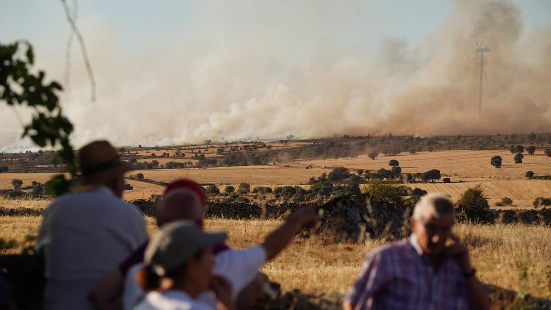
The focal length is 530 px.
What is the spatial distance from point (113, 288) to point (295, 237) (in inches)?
438

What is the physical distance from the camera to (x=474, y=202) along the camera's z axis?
27922 millimetres

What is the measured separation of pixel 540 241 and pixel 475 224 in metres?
4.32

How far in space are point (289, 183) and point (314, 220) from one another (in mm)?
74067

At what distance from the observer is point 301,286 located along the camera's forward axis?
7.23 m

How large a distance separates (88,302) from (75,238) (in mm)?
411

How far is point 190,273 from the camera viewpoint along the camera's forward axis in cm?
240

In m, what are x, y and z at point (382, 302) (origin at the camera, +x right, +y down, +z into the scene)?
(0.75, 1.04, 3.77)

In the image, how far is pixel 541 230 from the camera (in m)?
15.4

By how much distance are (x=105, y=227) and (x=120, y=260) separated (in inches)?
10.0

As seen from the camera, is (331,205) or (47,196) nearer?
(331,205)

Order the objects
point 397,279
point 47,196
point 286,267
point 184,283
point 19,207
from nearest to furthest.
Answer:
point 184,283 → point 397,279 → point 286,267 → point 19,207 → point 47,196

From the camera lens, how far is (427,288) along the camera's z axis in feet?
12.2

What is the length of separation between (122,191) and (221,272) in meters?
1.30

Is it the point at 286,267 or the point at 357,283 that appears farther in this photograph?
the point at 286,267

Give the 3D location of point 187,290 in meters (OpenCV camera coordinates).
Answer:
(-0.40, 0.61, 2.42)

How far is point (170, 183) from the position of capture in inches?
151

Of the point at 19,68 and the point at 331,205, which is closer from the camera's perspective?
the point at 19,68

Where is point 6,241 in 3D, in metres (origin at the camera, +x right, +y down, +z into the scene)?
(-5.35, 1.72, 10.62)

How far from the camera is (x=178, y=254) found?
2.33 m

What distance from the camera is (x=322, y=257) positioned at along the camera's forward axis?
450 inches

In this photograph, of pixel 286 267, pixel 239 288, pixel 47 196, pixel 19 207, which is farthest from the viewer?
pixel 47 196

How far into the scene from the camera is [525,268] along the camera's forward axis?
20.3ft
